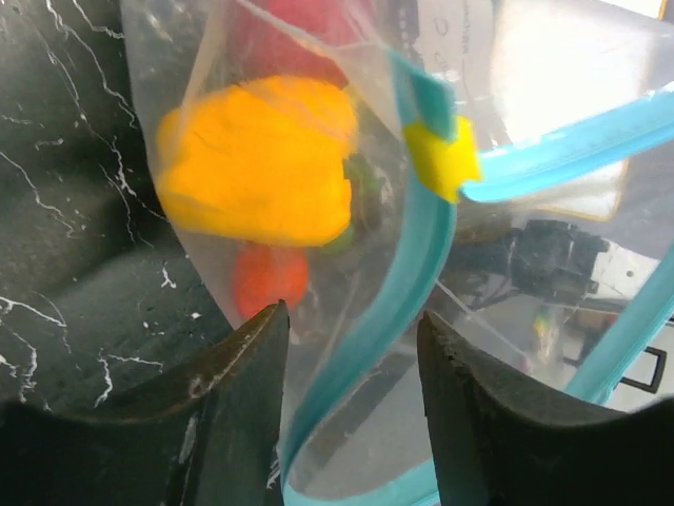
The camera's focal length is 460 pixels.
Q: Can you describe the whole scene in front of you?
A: Your two dark gripper fingers are reaching toward a clear plastic bag with a blue zip strip and a yellow slider. Inside the bag are a yellow-orange item that looks like a pepper, some red items and a bit of green. A black surface with white veins is on the left, and more clear plastic with blue edging is on the right.
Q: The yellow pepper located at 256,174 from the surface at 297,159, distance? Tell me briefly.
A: Close to 1.7 cm.
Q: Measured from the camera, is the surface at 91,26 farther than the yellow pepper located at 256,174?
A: yes
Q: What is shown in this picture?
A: It shows your dark gripper fingers near a clear, blue-edged zip bag holding colourful, produce-like items, beside a black marble-patterned surface.
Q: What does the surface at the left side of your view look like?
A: It is a dark, black surface with white, marble-like veins.
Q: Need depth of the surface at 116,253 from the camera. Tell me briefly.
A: The depth is 27.2 cm.
